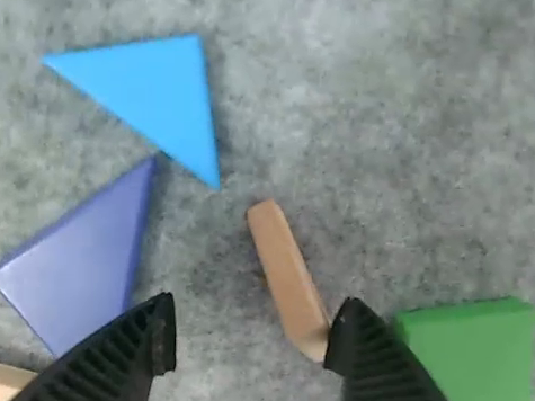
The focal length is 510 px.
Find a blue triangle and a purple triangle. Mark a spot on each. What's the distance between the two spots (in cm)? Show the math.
Blue triangle: pixel (151, 88), depth ≈ 11.3 cm
Purple triangle: pixel (79, 265), depth ≈ 12.0 cm
Offset in the image plane ≈ 4.3 cm
Depth offset = 12.0 - 11.3 = 0.7 cm
Total distance = √(offset in the image plane² + depth offset²) = √(4.3² + 0.7²) = 4.4 cm
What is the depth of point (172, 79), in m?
0.113
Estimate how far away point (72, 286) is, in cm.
12.2
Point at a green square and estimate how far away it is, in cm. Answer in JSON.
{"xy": [469, 359], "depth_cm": 13.5}
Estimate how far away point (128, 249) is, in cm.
12.1
